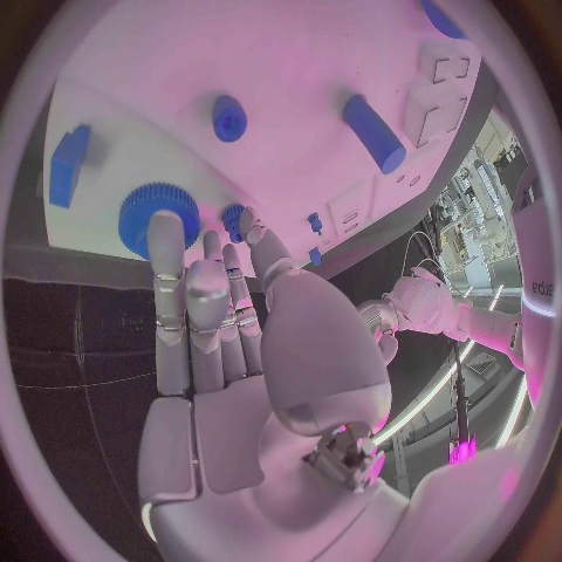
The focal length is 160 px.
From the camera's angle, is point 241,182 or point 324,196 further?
point 324,196

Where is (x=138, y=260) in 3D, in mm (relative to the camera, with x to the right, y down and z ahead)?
(-142, -17, 127)

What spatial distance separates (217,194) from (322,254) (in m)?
0.29

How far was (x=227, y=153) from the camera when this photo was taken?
0.07 metres

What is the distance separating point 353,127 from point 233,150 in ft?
0.22

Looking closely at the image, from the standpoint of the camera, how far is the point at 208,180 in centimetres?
9.4

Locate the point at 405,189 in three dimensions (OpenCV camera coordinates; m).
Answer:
(0.211, -0.119, 0.189)

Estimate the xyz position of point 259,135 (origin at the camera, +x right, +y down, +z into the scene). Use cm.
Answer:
(-0.9, -6.2, 7.0)

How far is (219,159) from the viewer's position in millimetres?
73

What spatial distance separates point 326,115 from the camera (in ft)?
0.23

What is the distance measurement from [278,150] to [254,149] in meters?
0.01

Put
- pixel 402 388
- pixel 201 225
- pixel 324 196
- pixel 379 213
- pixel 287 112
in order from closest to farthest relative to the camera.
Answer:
pixel 287 112 < pixel 201 225 < pixel 324 196 < pixel 379 213 < pixel 402 388

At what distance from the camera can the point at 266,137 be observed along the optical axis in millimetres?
73

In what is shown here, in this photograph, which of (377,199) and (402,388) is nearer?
(377,199)

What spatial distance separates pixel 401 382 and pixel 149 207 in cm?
145.4

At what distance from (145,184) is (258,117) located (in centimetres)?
7.4

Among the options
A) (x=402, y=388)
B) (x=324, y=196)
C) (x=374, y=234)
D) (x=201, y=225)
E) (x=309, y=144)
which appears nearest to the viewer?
(x=309, y=144)

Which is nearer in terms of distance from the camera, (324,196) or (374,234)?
(324,196)

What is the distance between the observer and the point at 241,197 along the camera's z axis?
12.0cm

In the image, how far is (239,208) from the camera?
122 millimetres

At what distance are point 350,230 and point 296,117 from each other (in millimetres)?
221

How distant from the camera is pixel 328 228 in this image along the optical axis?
234 mm

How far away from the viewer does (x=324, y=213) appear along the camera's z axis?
192mm
